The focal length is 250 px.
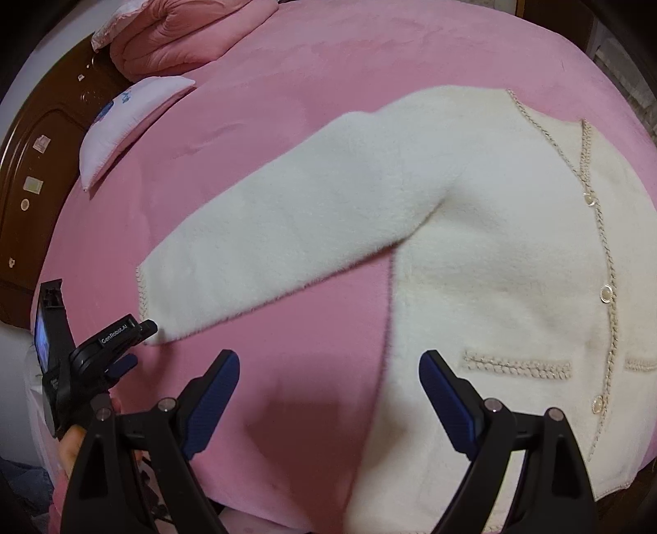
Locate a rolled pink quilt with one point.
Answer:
(180,32)

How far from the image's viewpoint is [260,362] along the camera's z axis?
9.35 inches

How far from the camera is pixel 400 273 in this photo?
22.4cm

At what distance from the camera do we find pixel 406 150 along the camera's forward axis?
24.2 cm

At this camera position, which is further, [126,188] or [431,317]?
[126,188]

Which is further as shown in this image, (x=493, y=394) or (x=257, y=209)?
(x=257, y=209)

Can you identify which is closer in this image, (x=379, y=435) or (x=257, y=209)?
(x=379, y=435)

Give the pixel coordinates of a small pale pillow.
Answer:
(127, 123)

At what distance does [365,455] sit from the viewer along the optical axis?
19.1 cm

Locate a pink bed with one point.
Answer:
[311,54]

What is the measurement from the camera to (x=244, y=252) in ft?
0.873

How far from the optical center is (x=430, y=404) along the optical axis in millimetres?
193

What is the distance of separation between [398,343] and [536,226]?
0.198m

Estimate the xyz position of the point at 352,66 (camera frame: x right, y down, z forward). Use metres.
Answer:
(0.040, -0.390, 0.328)

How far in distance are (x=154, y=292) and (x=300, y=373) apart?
0.773 ft

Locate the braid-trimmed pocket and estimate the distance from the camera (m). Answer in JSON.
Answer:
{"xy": [517, 365], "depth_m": 0.182}

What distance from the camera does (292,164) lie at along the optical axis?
27.7 cm

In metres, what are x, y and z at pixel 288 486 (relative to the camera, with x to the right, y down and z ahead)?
(-0.044, 0.216, 0.199)

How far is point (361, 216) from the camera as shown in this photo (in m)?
0.238

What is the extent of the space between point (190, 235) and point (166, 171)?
0.191 m

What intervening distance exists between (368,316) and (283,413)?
0.415 feet
